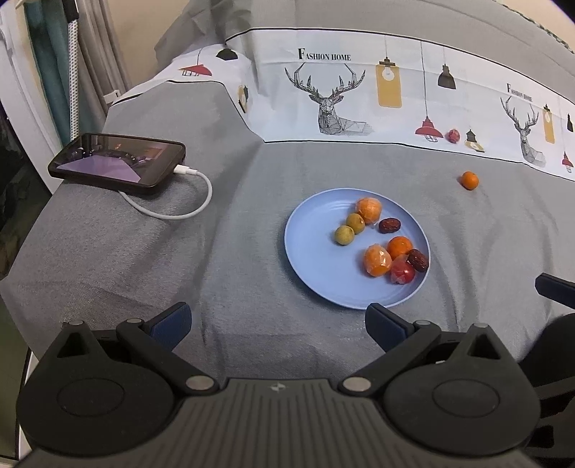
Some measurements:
**For the log: distance between the small orange at pixel column 470, row 180 and the blue plate at pixel column 316, row 266? Use m. Number only.**
0.37

**For the log: distance between the black phone at pixel column 119, row 160 and the small red fruit at pixel column 453, row 136? Use m. Number only.**
0.68

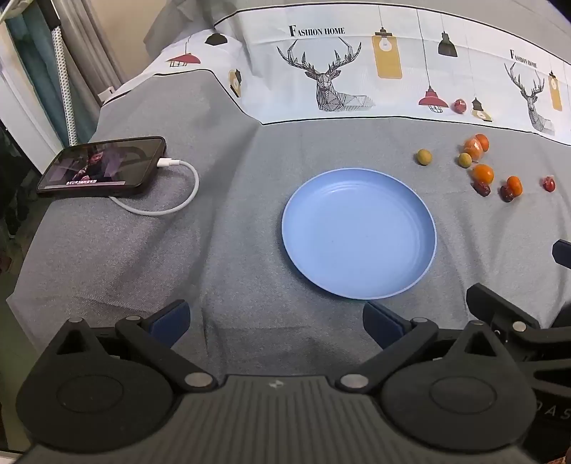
**For the log: distance between the empty blue plate at pixel column 358, row 234 and the phone at pixel column 103, row 166? Use m. Number only.**
0.31

**For the log: distance between the surface at column 440, row 247 and the surface at column 281, row 106? Use m. Number only.**
0.42

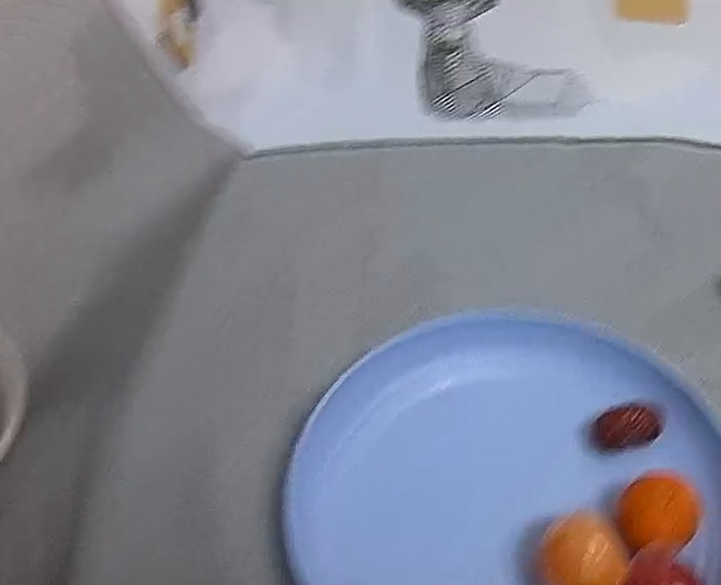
**For the log: distance between the blue plate at pixel column 399, row 454 and the bench at pixel column 94, row 322? Use m. Number only.**
0.15

**For the log: distance between the surface at column 597, row 154 and the surface at column 81, row 269? Use m. Number only.**
0.34

